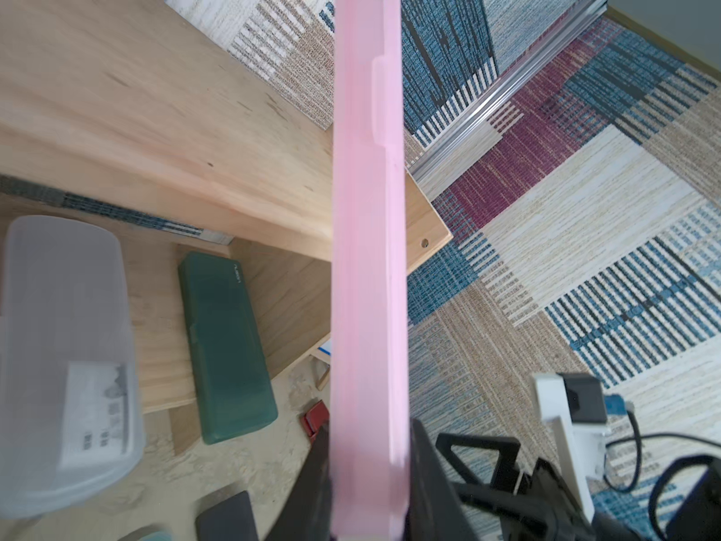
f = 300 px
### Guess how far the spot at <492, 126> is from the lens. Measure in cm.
It's 68.3 cm away.

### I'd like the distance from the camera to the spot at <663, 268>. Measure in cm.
The spot at <663, 268> sits about 49.1 cm away.

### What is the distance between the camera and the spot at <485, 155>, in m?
0.685 m from the camera.

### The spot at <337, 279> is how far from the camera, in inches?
About 3.0 in from the camera.

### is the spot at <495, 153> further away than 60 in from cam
No.

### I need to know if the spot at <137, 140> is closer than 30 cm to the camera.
Yes.

